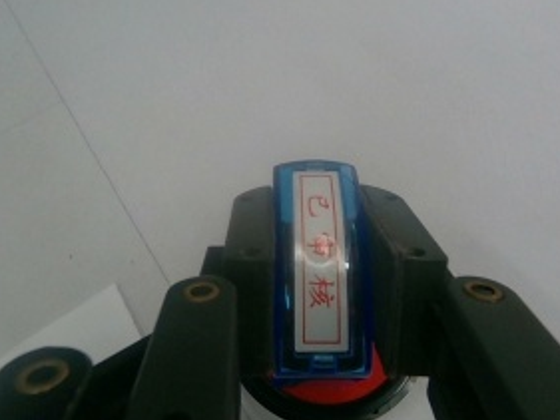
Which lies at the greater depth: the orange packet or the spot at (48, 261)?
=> Not visible
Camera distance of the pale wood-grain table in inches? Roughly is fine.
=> Not in view
From the narrow blue stamp at (323, 267), how far is the spot at (365, 42) in inches? Roughly is fine.
=> 6 inches
depth from camera for the spot at (283, 267)
Report lengths in inches. Roughly is fine.
=> 3 inches
